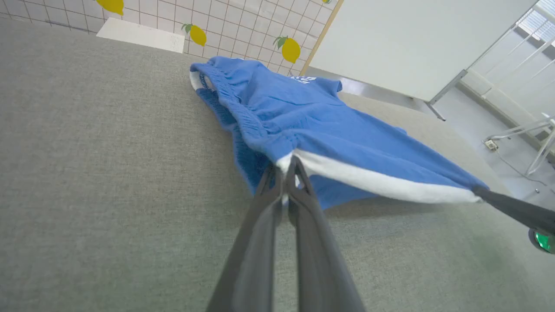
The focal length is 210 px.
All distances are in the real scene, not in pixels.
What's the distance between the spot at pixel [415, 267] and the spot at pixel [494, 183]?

approximately 36.0 centimetres

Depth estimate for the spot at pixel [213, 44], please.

approximately 74.9 centimetres

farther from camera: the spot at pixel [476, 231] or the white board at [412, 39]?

the white board at [412, 39]

